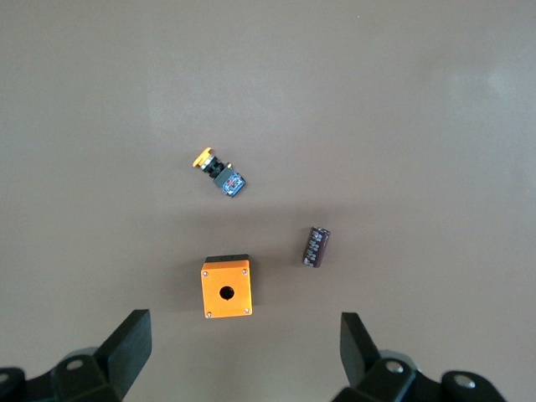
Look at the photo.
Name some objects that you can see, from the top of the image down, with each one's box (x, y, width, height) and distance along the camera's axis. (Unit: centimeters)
black cylindrical capacitor: [303, 227, 28, 41]; 52.2 cm
yellow push button switch: [201, 255, 51, 63]; 48.3 cm

